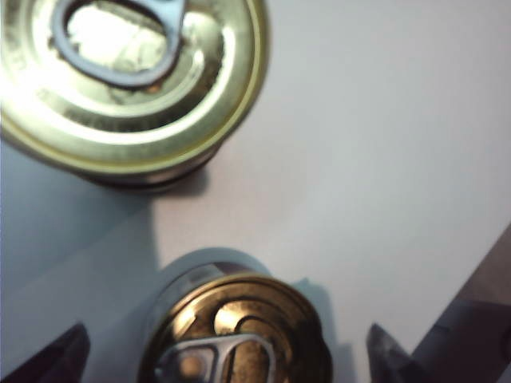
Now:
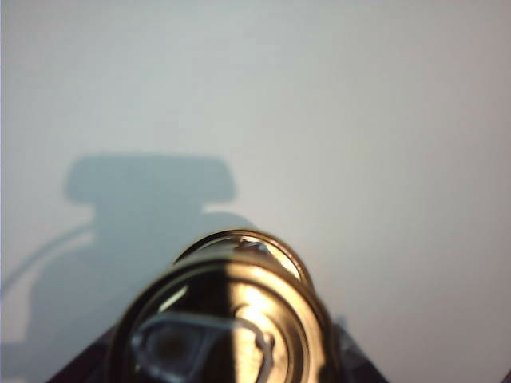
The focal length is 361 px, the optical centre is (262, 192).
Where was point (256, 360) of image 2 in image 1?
moved
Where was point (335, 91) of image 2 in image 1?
out of view
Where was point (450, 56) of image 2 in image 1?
out of view
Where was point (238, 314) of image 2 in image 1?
moved
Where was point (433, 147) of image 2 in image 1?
out of view
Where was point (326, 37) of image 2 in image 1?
out of view
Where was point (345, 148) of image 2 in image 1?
out of view
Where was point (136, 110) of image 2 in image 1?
out of view
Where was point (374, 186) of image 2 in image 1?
out of view
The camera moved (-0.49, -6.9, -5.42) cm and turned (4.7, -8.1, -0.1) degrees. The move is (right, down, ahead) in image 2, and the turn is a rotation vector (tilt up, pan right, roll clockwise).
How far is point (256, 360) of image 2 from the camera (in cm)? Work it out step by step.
Same point in image 1: it moved, so can't triangulate
Estimated depth ≈ 8.0 cm
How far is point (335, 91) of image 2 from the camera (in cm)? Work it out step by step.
Same point in image 1: out of view, so can't triangulate
Estimated depth ≈ 21.2 cm
